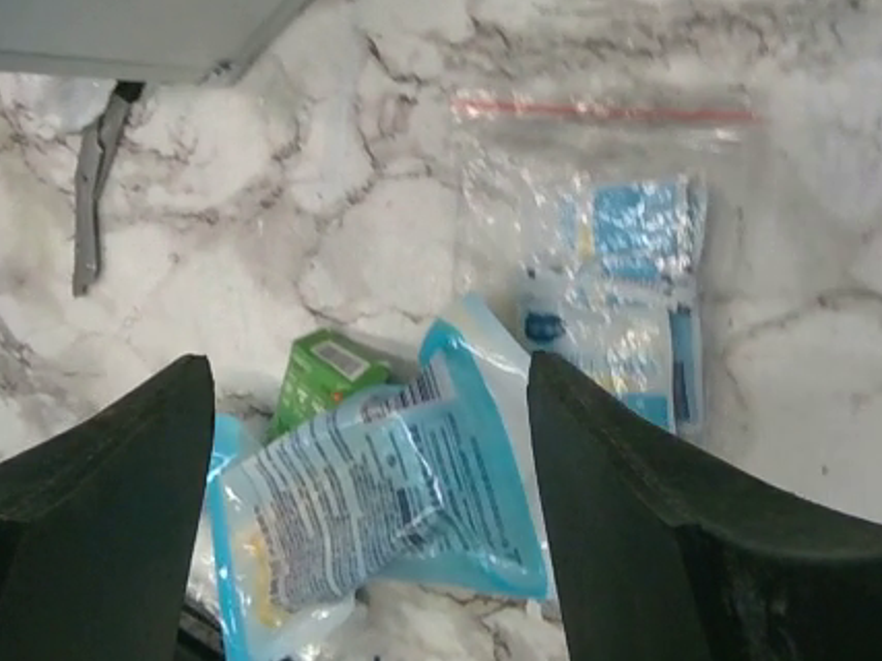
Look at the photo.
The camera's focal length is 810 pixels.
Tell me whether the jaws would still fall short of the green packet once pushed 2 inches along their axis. yes
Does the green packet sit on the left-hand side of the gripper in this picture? yes
